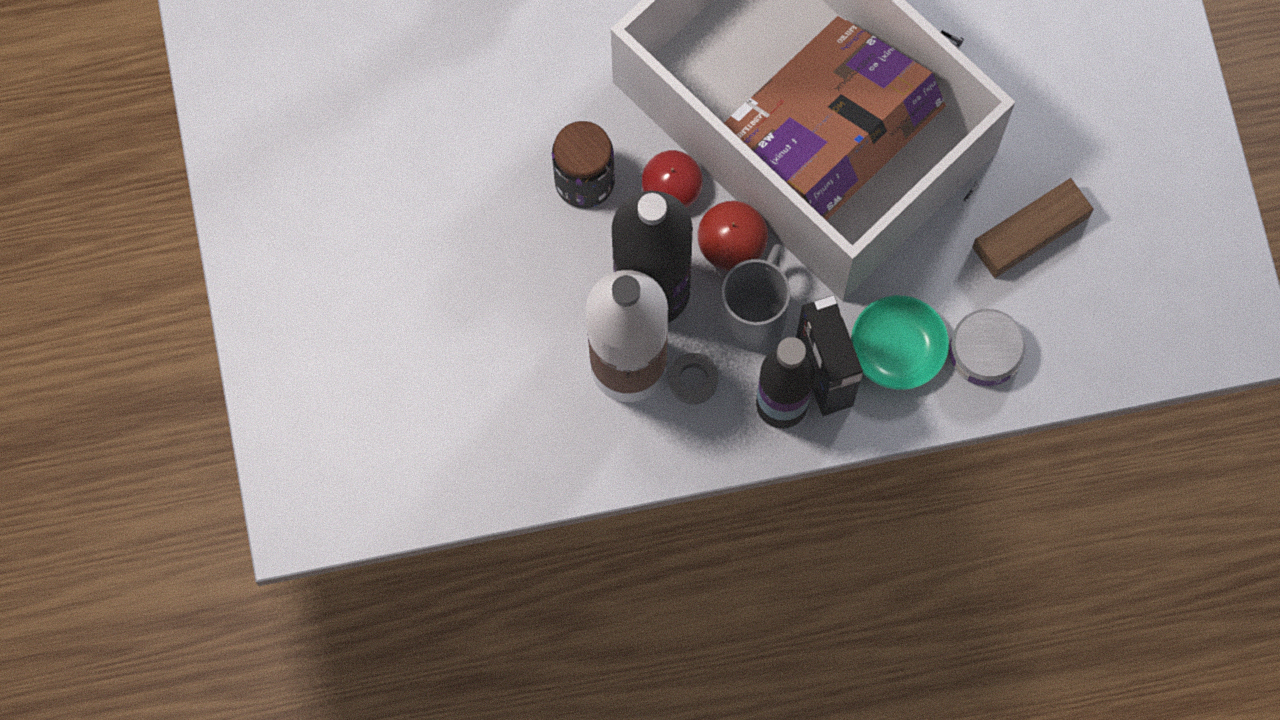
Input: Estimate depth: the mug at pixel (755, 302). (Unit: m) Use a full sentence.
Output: The scene depth at the mug at pixel (755, 302) is 3.2 metres.
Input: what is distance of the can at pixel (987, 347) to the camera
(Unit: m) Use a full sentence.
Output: The can at pixel (987, 347) is at a depth of 3.2 metres.
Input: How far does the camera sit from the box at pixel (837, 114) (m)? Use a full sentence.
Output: The scene depth at the box at pixel (837, 114) is 3.2 metres.
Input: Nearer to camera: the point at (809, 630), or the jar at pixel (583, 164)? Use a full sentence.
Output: Of the point at (809, 630) and the jar at pixel (583, 164), nearest the camera position is the jar at pixel (583, 164).
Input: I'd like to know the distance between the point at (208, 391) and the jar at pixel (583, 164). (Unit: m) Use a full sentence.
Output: The point at (208, 391) and the jar at pixel (583, 164) are 1.0 metres apart.
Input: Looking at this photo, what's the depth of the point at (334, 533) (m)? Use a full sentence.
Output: The camera sees the point at (334, 533) at a depth of 3.2 metres.
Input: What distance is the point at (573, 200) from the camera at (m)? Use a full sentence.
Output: The scene depth at the point at (573, 200) is 3.2 metres.
